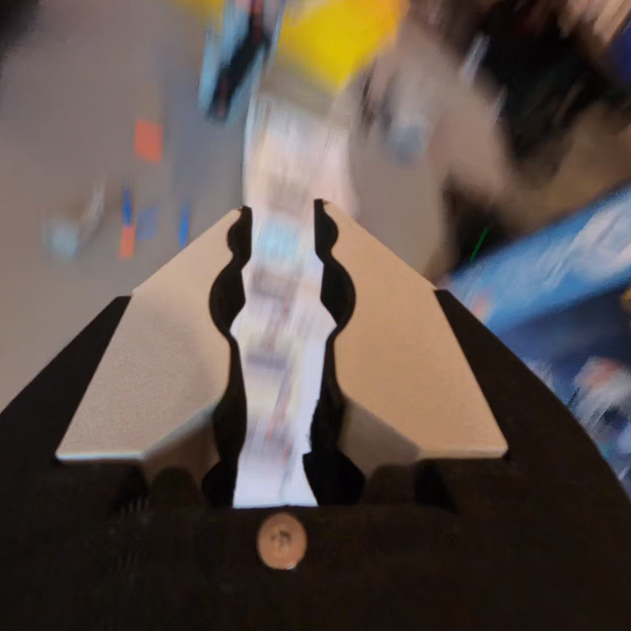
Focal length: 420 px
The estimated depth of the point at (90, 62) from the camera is 33 cm.
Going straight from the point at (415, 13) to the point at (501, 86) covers 215 cm.
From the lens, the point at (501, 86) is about 255 cm away.
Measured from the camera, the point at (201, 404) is 7 cm away.
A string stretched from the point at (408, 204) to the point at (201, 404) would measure 51 cm.
